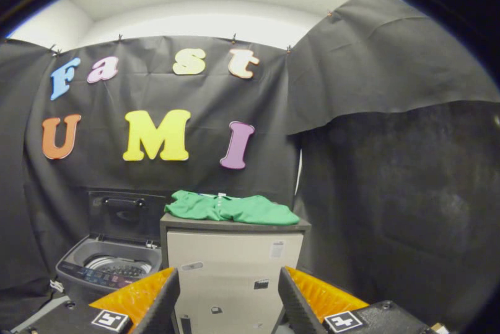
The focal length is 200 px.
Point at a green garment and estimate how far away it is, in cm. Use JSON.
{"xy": [233, 208], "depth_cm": 54.0}
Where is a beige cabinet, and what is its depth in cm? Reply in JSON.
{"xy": [231, 289], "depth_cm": 52.7}
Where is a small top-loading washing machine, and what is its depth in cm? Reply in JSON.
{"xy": [110, 269], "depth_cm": 64.6}
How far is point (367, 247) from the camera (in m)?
0.581
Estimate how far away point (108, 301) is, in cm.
8.2
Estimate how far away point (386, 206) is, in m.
0.512
